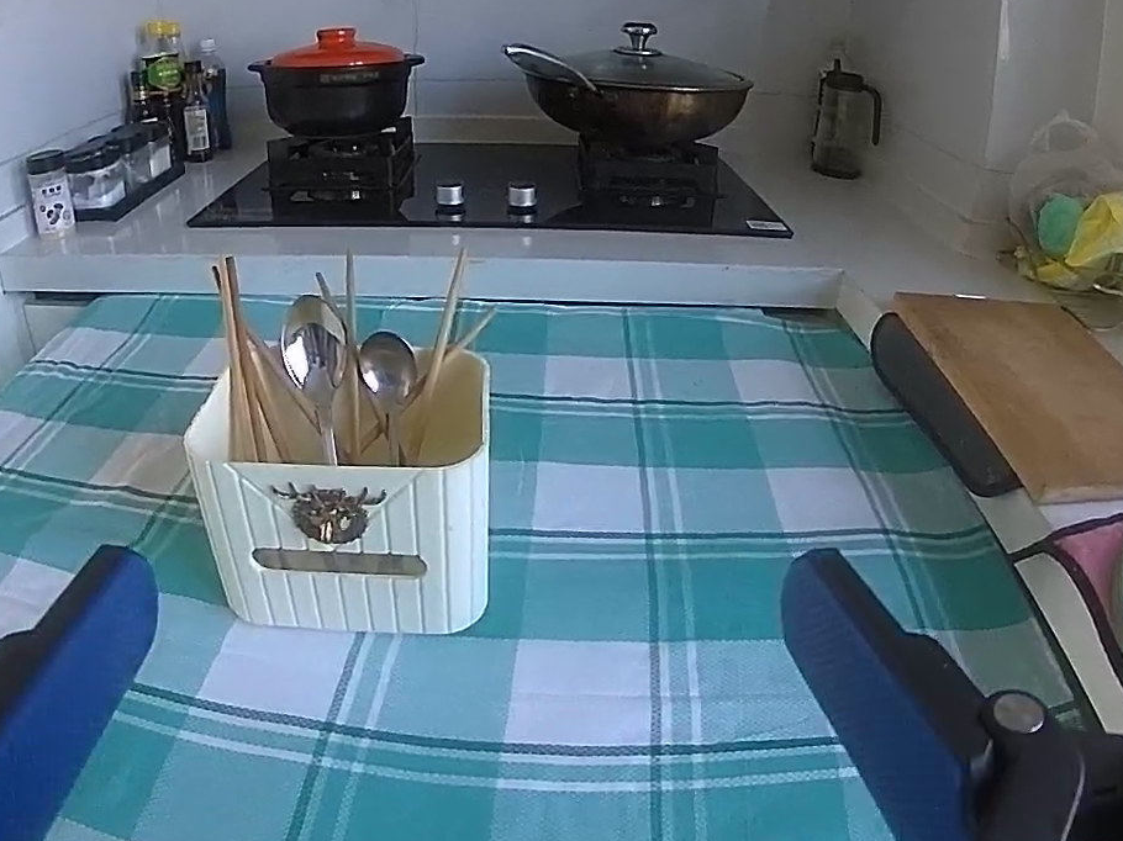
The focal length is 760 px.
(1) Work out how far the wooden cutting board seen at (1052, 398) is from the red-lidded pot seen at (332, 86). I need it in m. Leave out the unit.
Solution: 0.895
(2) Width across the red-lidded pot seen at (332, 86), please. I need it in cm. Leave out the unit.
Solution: 22.3
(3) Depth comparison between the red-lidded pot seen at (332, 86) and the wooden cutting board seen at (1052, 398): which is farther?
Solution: red-lidded pot
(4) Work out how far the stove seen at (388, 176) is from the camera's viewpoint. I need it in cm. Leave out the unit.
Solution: 101.6
